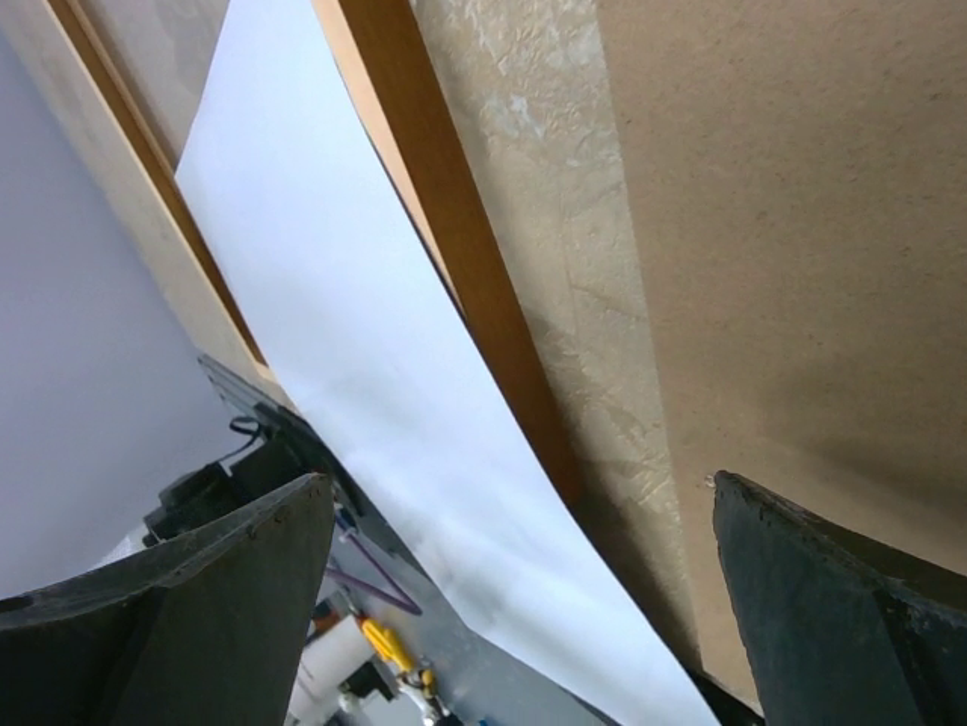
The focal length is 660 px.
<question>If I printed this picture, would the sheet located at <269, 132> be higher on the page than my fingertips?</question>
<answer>Yes.</answer>
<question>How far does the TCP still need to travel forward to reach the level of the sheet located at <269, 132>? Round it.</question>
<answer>Ignoring sideways offset, the sheet is ahead of the fingertips along the approach axis by 19 centimetres.</answer>
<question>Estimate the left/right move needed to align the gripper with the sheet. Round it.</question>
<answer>Laterally, the sheet lies away from the gripper tips by 11 centimetres to the left.</answer>
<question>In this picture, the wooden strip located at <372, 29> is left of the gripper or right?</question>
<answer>Aligning the TCP with the wooden strip located at <372, 29> requires a shift to the left.</answer>
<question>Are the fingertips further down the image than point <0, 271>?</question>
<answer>Yes.</answer>
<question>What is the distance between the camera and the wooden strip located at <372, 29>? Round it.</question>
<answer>From where the picture was taken, the wooden strip located at <372, 29> is about 17 centimetres away.</answer>
